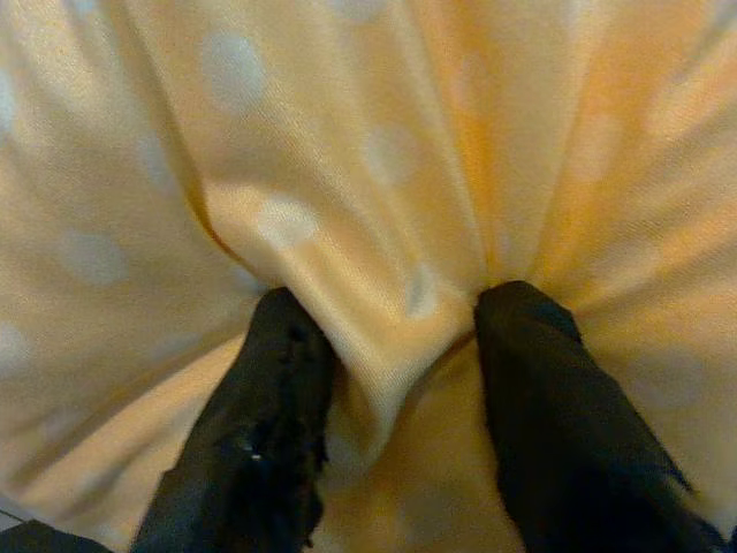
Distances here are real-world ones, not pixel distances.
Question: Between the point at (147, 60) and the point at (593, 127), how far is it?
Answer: Roughly 2.9 inches.

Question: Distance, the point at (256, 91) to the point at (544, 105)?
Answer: Roughly 1.8 inches.

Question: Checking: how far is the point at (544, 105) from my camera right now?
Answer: Roughly 3.0 inches.

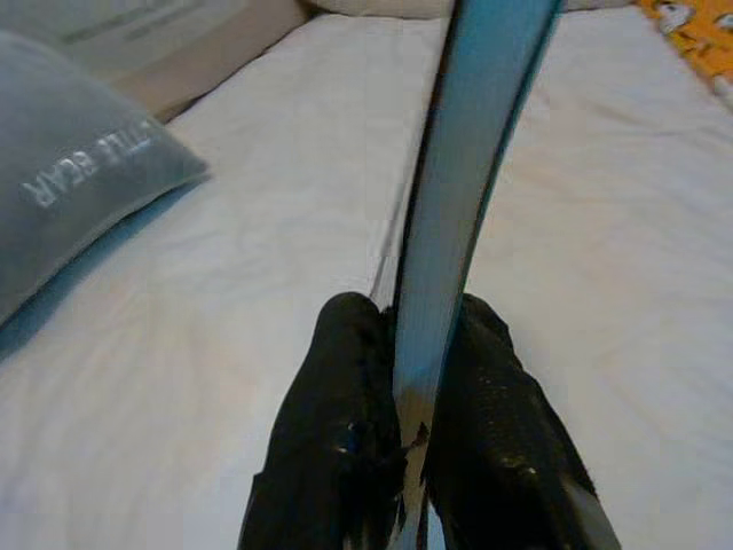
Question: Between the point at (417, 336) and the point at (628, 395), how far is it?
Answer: Roughly 10.7 inches.

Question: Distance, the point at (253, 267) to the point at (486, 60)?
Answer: Roughly 13.8 inches.

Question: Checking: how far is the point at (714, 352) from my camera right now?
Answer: Roughly 11.7 inches.

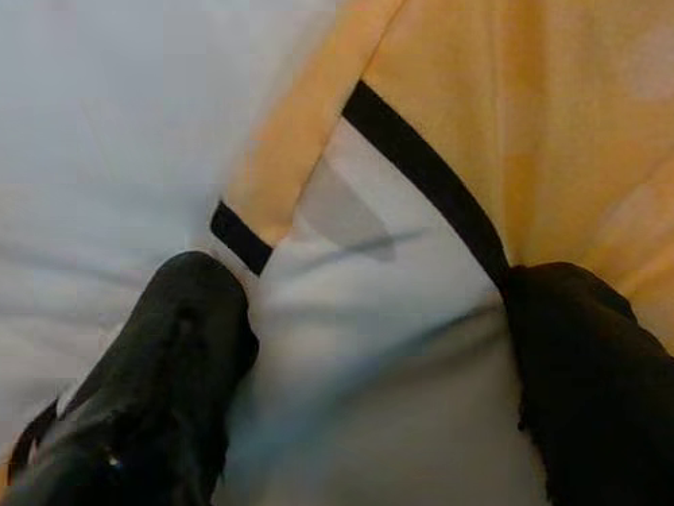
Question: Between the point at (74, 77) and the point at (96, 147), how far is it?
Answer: Roughly 0.5 inches.

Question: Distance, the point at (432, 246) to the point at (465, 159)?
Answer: Roughly 0.6 inches.

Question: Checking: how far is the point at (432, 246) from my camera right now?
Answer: Roughly 3.4 inches.

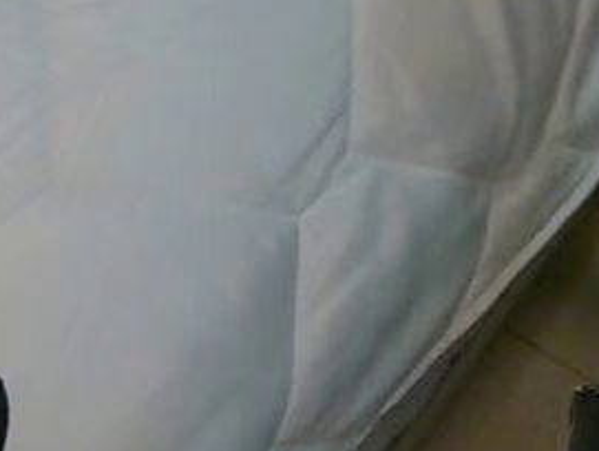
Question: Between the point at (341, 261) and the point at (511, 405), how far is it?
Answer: Roughly 23.9 inches.

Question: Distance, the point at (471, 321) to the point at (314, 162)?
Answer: Roughly 4.8 inches.

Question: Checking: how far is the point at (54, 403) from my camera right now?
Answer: Roughly 10.9 inches.

